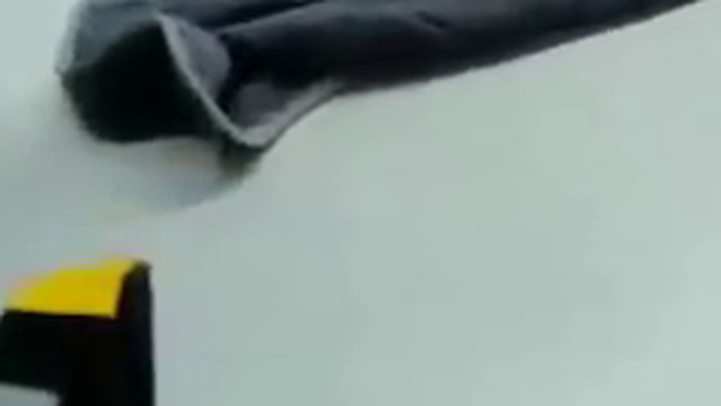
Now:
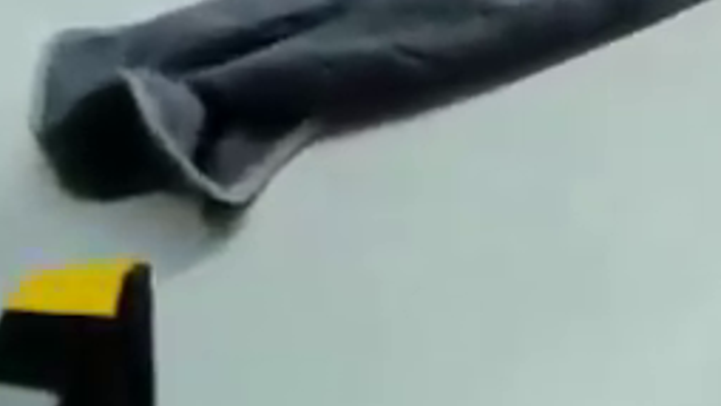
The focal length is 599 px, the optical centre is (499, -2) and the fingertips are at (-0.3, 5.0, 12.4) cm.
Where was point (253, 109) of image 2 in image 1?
[279, 61]
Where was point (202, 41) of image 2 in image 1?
[233, 2]
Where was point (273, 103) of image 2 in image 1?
[299, 57]
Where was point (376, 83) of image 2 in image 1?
[397, 46]
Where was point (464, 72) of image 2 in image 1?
[482, 43]
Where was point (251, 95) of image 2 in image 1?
[277, 48]
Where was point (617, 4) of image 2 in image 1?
out of view
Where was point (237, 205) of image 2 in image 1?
[255, 148]
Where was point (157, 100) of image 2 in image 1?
[188, 46]
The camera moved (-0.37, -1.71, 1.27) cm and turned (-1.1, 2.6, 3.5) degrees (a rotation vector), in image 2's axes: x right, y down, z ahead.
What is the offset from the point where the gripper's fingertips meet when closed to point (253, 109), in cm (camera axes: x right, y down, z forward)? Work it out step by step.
Match in image 1: (279, 61)
Lens distortion: large, but it has little effect on this depth
Corrected for the turn = (279, 61) rotated by (1.1, -2.6, -3.5) degrees = (252, 65)
Disparity in y = 65 - 109 = -44 px
Pixels from centre = 65 - (-2) = 67 px
Depth = (focal length * move down - pixels from centre * move ahead) / disparity = (599 * (-1.71) - 67 * 1.27) / (-44) = (-1024.29 - 85.09) / (-44) = -1109.38 / (-44) = 25.2 cm
Right of the camera ~ -11.1 cm
Down from the camera ~ 5.0 cm
From the fingertips = (right, down, depth) - fingertips = (-11.1, 5.0, 25.2) - (-0.3, 5.0, 12.4) = (-10.8, 0.0, 12.8) cm
Between the fingers? no
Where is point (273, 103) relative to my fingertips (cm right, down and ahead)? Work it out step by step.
Match in image 1: (299, 57)
Lens distortion: large, but it has little effect on this depth
Corrected for the turn = (299, 57) rotated by (1.1, -2.6, -3.5) degrees = (272, 59)
Disparity in y = 59 - 103 = -44 px
Pixels from centre = 59 - (-2) = 61 px
Depth = (focal length * move down - pixels from centre * move ahead) / disparity = (599 * (-1.71) - 61 * 1.27) / (-44) = (-1024.29 - 77.47) / (-44) = -1101.76 / (-44) = 25.0 cm
Right of the camera ~ -10.0 cm
Down from the camera ~ 4.7 cm
From the fingertips = (right, down, depth) - fingertips = (-10.0, 4.7, 25.0) - (-0.3, 5.0, 12.4) = (-9.7, -0.3, 12.6) cm
Between the fingers? no
